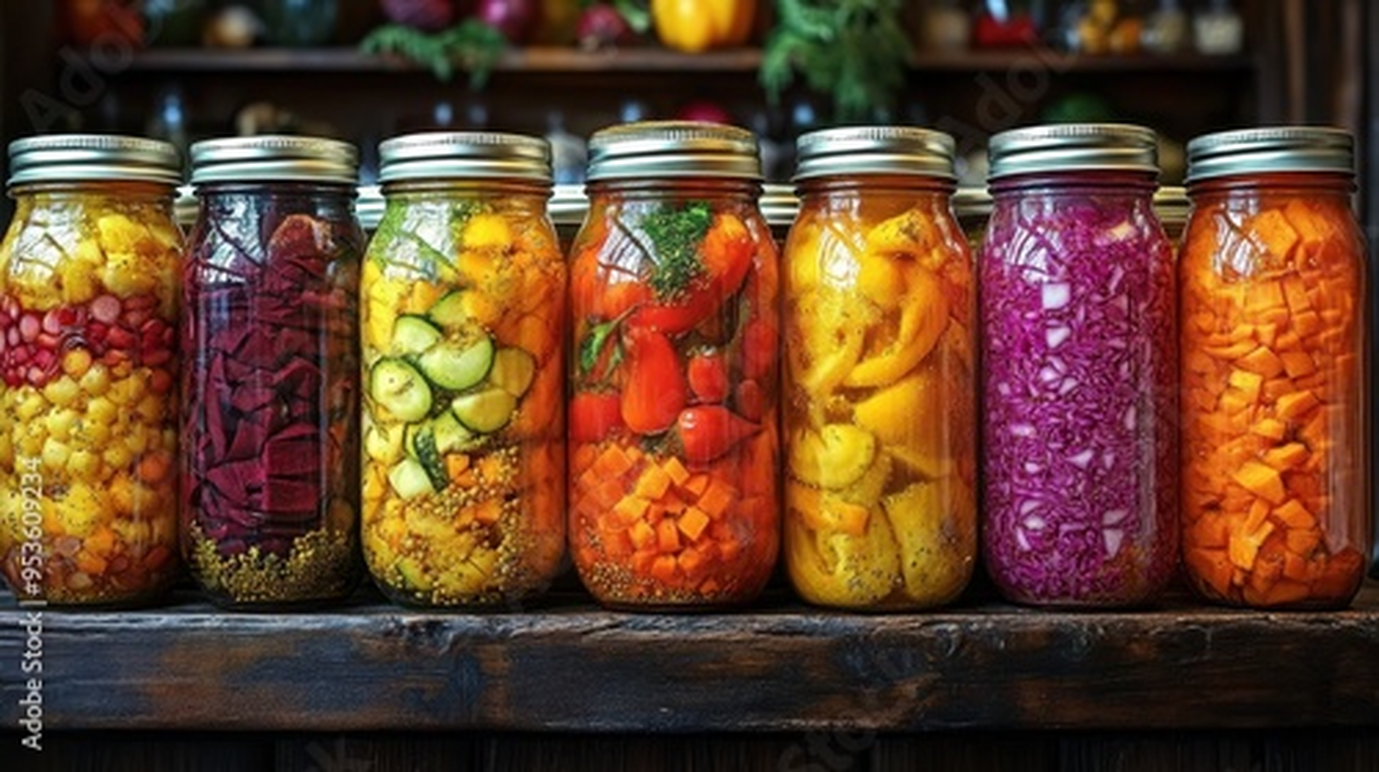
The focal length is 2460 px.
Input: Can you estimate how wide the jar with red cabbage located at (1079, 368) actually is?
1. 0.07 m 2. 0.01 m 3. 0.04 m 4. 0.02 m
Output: 1. 0.07 m
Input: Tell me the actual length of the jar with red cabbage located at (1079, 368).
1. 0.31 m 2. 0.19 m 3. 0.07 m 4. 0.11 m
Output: 2. 0.19 m
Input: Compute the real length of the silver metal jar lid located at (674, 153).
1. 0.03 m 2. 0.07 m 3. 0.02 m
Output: 2. 0.07 m
